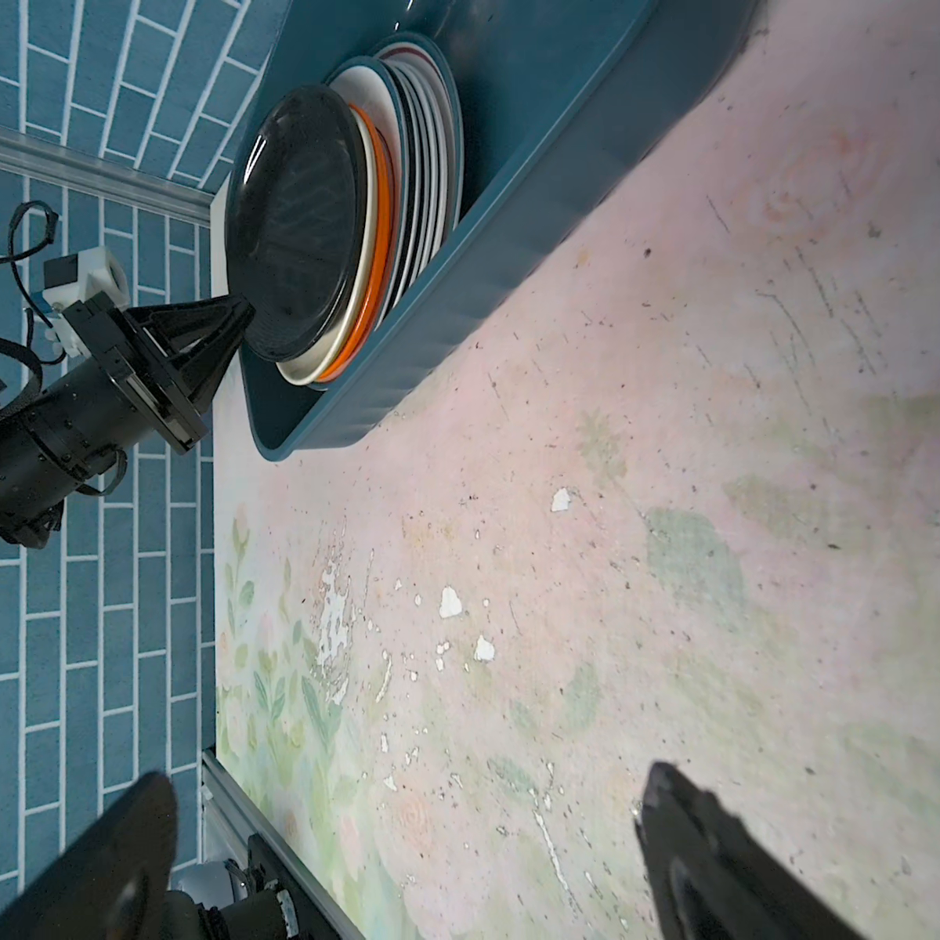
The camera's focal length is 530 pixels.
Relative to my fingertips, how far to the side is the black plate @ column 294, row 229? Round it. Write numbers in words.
Six centimetres left.

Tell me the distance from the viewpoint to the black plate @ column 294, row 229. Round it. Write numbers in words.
Thirty-three centimetres.

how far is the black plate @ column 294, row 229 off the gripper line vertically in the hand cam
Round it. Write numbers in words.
Eight centimetres up.

